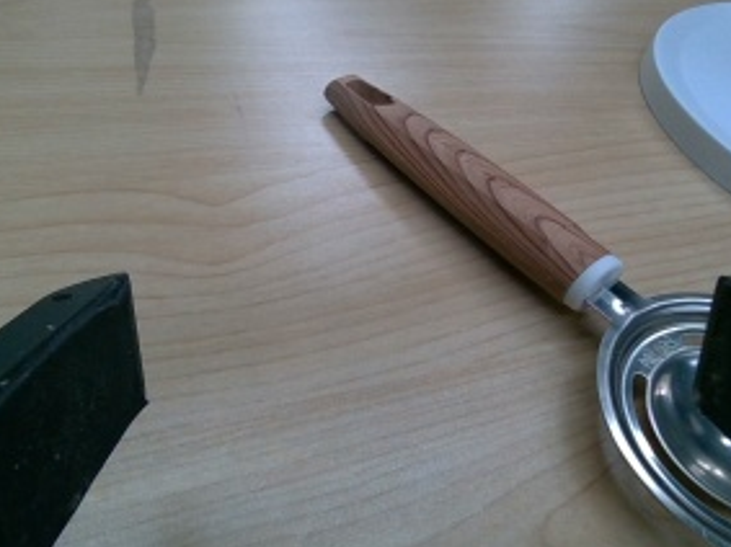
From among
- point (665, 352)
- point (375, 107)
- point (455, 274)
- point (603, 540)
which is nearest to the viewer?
point (603, 540)

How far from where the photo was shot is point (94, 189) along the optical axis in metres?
0.173

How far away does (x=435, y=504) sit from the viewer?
12.0 cm

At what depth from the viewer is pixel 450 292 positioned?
161mm

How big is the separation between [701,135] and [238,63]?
0.184 metres

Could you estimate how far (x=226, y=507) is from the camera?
0.115m

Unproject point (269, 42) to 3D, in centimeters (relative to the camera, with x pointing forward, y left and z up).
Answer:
(24.4, 4.2, 10.0)

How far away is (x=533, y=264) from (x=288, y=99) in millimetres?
118

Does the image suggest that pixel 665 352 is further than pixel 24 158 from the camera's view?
No

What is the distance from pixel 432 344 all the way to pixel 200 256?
0.070 m

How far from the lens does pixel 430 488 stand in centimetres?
12.2

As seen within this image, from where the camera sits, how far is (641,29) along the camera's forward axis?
295 mm

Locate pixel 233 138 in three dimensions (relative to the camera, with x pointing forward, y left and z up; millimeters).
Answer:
(197, 46, 48)

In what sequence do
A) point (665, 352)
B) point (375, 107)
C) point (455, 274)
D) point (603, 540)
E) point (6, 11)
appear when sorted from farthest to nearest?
1. point (6, 11)
2. point (375, 107)
3. point (455, 274)
4. point (665, 352)
5. point (603, 540)

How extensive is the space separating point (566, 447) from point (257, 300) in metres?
0.086

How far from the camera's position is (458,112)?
0.224m

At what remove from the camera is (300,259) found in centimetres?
16.3

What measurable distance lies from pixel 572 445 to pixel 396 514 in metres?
0.046

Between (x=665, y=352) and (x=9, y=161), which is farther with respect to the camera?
(x=9, y=161)

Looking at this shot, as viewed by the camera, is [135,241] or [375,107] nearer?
[135,241]

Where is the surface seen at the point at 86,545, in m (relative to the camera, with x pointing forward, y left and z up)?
(0.107, 0.055, -0.053)

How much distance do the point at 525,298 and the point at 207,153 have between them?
4.49 inches

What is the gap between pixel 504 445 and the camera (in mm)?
131
